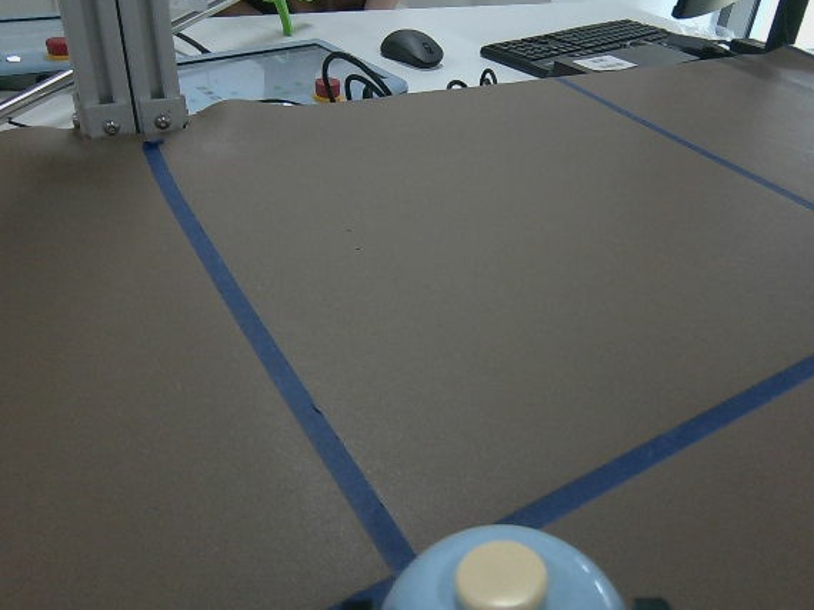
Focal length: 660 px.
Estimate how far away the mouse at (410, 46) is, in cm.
100.1
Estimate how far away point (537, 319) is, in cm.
33.4
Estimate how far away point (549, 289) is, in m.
0.36
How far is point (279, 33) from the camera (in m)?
1.03
